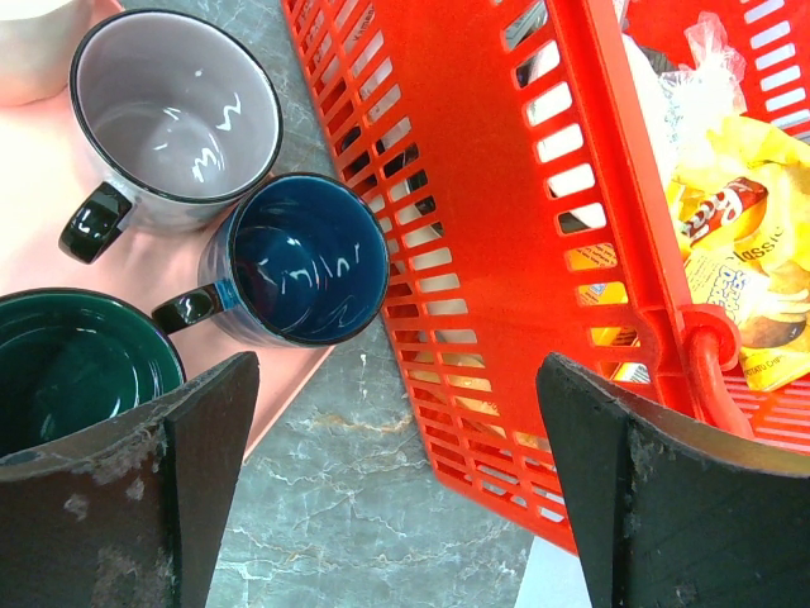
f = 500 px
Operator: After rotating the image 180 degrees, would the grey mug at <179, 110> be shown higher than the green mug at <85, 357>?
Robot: No
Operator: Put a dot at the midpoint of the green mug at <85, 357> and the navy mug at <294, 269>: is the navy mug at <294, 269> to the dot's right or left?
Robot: Right
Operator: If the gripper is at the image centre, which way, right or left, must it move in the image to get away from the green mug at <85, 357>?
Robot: Right
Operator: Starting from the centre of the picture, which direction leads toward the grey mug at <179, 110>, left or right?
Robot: Left
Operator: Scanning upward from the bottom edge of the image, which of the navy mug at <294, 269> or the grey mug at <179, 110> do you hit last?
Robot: The grey mug
